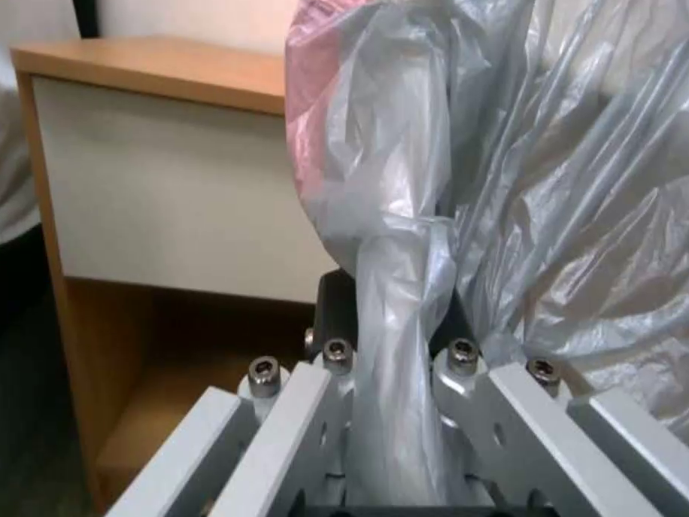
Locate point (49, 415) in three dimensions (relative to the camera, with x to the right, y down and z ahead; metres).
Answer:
(-0.453, 0.181, 0.554)

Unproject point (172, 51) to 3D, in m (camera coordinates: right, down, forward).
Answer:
(-0.208, -0.187, 0.438)

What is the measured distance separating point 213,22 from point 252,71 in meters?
0.249

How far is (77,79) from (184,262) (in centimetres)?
14.2

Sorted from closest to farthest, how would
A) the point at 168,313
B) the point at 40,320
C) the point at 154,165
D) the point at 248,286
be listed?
the point at 154,165 < the point at 248,286 < the point at 40,320 < the point at 168,313

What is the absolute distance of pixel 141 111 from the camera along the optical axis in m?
0.308

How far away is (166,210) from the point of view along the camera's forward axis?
340mm

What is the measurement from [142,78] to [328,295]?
0.252 meters

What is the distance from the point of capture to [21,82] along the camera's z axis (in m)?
0.294

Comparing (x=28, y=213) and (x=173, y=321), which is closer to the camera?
(x=28, y=213)

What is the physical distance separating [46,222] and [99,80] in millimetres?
132

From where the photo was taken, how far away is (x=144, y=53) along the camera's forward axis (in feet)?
1.286

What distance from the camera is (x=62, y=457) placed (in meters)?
0.519

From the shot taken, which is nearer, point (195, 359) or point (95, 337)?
point (95, 337)

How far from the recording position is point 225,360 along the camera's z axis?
61.8cm

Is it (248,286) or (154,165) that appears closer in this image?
(154,165)

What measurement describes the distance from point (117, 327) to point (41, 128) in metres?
0.234

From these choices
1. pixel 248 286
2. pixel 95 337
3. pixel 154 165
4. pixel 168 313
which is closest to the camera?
pixel 154 165

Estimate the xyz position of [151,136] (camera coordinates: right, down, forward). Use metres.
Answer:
(-0.168, -0.080, 0.316)

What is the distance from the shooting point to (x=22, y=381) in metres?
0.493

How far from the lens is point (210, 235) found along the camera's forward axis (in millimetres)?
351

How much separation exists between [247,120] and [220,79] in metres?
0.039

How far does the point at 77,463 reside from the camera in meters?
0.518
